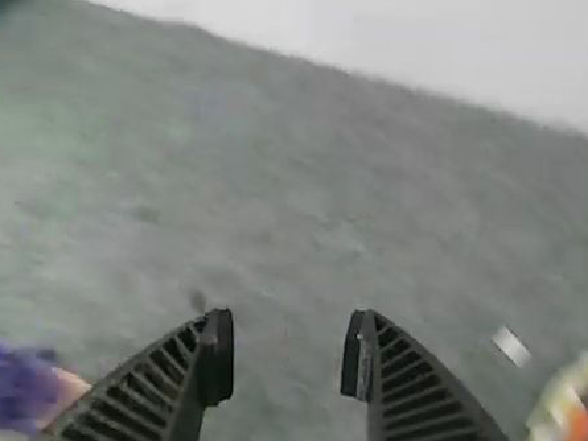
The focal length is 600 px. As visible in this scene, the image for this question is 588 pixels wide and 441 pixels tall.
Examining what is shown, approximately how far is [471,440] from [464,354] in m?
0.252

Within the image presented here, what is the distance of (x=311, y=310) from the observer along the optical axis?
13.39 inches

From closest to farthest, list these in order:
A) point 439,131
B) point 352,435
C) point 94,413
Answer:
point 94,413 → point 352,435 → point 439,131

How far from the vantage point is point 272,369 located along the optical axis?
32.3 cm

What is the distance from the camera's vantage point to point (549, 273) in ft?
1.176

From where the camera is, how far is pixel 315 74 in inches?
17.60

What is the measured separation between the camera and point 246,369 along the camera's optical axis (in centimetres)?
32.3

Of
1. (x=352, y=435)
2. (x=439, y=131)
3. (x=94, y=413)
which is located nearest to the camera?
(x=94, y=413)

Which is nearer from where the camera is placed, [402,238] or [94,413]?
[94,413]

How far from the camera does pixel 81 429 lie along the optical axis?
0.297 ft

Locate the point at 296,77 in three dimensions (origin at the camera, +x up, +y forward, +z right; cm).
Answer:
(10.7, 44.4, 0.2)

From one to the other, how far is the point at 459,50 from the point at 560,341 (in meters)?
0.237

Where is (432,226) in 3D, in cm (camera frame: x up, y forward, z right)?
(-0.4, 37.6, 8.5)

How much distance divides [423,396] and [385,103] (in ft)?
1.167

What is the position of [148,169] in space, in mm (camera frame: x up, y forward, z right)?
(34, 396, -97)

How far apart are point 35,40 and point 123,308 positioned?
0.252 meters

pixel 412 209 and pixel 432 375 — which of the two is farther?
pixel 412 209

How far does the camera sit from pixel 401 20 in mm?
461

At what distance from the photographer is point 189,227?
0.372 m

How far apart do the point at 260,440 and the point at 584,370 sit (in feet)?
0.565

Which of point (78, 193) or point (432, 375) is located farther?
point (78, 193)

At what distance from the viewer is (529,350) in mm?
332

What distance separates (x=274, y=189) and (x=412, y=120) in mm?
115
